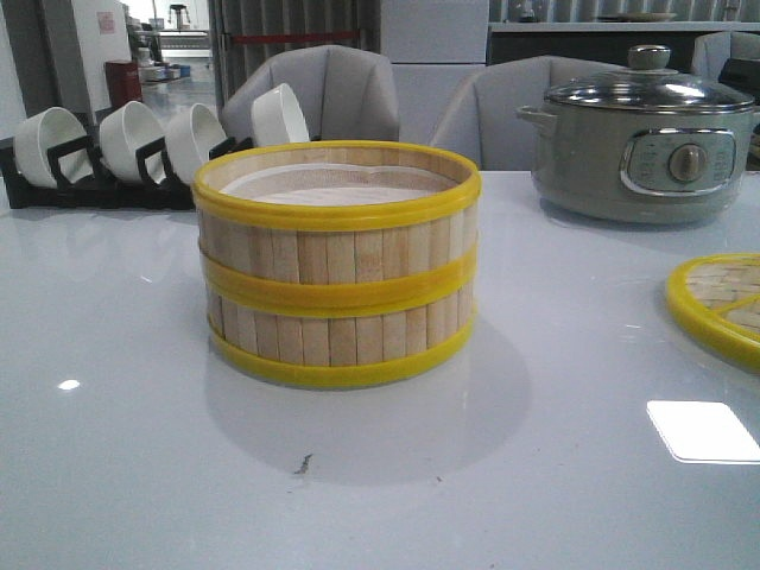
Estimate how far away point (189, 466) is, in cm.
33.8
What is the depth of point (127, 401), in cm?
39.3
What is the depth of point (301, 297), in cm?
37.5
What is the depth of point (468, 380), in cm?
41.5
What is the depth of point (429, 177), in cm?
52.3
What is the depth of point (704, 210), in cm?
65.8
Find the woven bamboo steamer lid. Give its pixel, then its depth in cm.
(714, 301), 46.8 cm
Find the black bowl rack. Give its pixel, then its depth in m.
(78, 177), 0.844 m
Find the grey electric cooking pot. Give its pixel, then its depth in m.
(597, 165), 0.665 m
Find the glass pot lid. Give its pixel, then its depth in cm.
(648, 81), 69.7 cm
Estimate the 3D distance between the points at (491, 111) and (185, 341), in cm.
80.6
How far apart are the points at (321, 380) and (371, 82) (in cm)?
126.0
